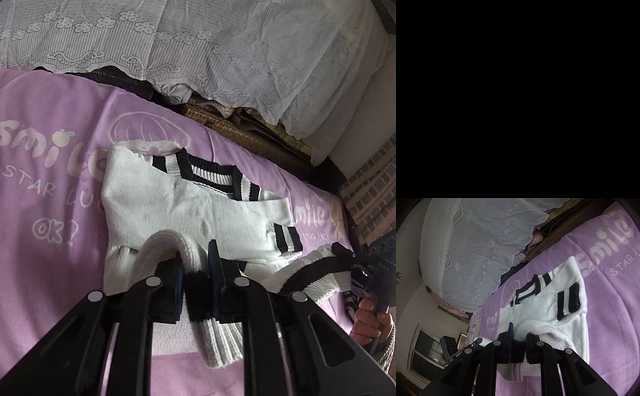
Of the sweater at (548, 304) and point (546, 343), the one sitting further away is the sweater at (548, 304).
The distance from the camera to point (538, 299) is 27.6 centimeters.
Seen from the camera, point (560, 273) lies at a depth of 22.9 centimeters.
